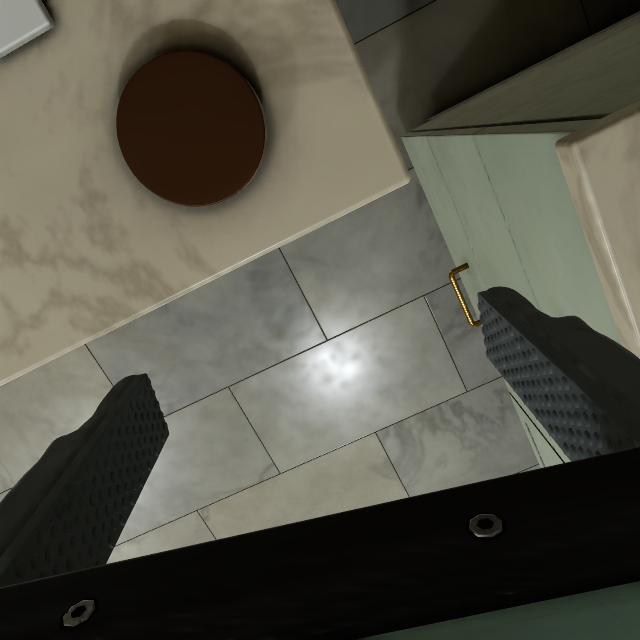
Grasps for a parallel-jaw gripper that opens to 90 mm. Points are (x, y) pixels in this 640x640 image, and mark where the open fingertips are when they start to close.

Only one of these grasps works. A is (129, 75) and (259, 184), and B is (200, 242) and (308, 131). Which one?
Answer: A

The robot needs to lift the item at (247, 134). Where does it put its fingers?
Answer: [[195, 43], [196, 212]]

